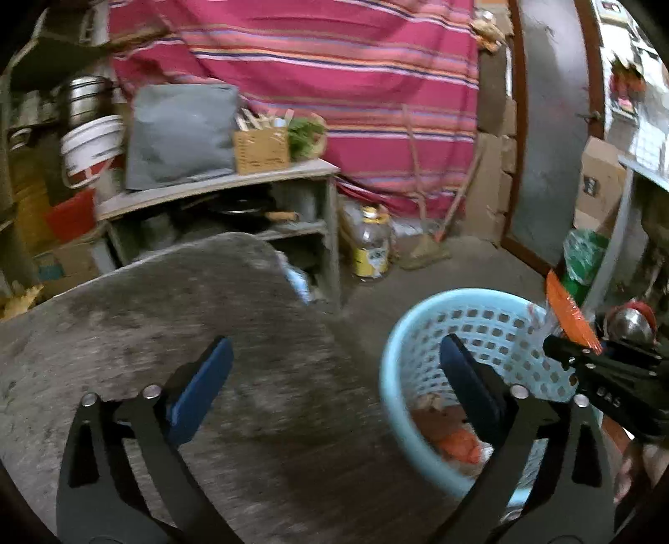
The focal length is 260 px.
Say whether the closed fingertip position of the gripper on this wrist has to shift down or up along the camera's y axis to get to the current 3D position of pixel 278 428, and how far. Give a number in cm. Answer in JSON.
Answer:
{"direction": "down", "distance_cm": 8.5}

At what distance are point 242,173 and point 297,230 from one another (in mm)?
252

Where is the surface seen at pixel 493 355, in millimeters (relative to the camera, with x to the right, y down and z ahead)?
(226, 125, 301)

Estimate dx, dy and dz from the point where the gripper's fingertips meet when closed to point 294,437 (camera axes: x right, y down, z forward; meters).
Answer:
(-0.029, 0.088, 0.025)

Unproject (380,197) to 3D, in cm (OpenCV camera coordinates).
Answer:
(23.2, -35.2, 126.5)

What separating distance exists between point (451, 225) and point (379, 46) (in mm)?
1108

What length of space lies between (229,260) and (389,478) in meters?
0.34

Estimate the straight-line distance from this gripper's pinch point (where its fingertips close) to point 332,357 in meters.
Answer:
0.10

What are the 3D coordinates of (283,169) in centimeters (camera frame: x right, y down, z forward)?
(-14.8, -28.4, 70.6)

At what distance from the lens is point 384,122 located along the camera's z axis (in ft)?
3.56

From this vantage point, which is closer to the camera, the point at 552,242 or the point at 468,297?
the point at 468,297

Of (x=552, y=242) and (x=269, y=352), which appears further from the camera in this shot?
(x=552, y=242)

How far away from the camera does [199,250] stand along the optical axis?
1.304 ft

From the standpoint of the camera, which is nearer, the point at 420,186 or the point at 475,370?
the point at 475,370

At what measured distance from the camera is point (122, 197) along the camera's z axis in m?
0.70

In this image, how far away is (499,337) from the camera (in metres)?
0.29

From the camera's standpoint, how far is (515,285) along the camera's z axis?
1.11m

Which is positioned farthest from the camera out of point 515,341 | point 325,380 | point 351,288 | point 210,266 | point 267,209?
point 351,288

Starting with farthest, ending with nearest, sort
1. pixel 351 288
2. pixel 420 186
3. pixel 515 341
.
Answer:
pixel 420 186 → pixel 351 288 → pixel 515 341

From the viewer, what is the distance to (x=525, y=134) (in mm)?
1014

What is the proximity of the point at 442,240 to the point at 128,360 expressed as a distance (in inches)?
61.78

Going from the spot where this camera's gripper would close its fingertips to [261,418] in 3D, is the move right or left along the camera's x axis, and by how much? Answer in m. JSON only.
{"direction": "left", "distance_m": 0.056}

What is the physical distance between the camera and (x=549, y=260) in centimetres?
110.0

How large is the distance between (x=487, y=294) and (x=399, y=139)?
3.593 ft

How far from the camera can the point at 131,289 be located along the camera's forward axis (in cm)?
31.2

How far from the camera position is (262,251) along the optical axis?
0.41m

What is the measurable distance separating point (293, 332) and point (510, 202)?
1.57 m
